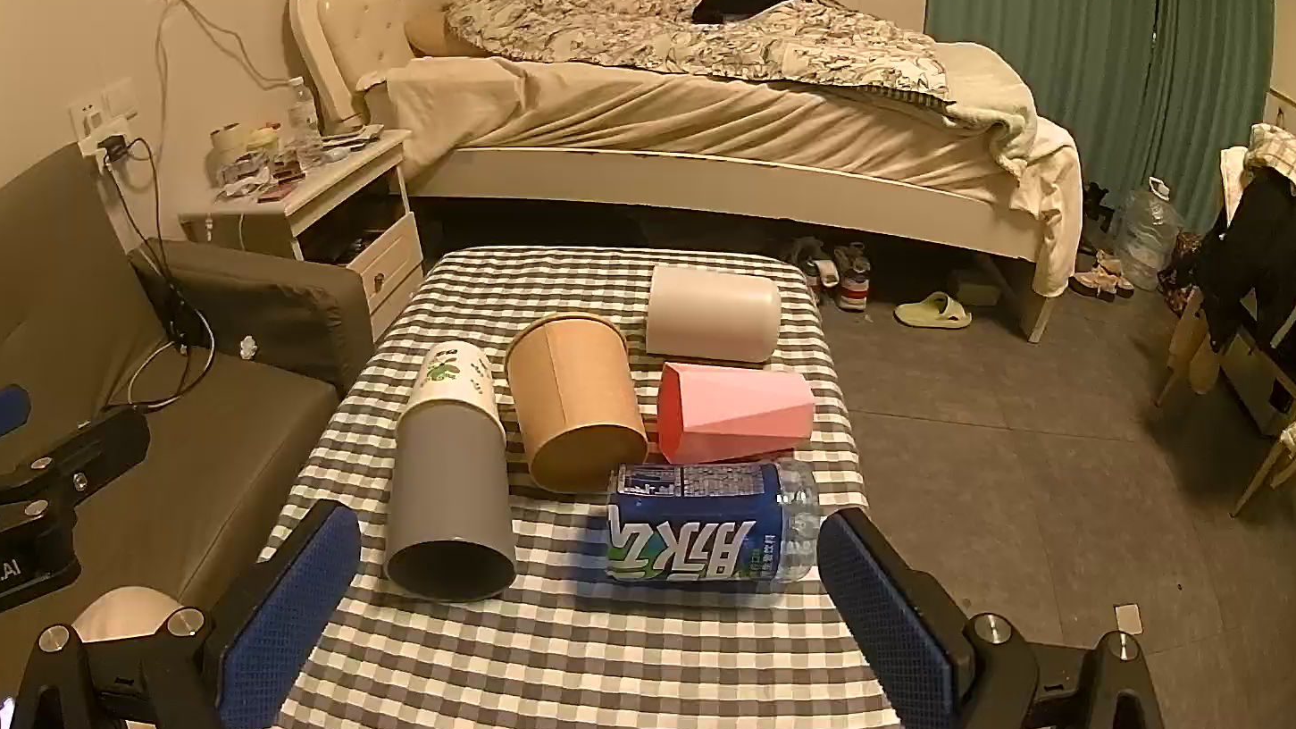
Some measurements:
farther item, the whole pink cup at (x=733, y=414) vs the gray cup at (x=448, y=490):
whole pink cup
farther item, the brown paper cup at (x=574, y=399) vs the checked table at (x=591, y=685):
brown paper cup
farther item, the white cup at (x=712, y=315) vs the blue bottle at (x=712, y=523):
white cup
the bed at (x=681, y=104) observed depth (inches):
46.0
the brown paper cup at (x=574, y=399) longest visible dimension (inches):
4.5
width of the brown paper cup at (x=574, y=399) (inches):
2.8
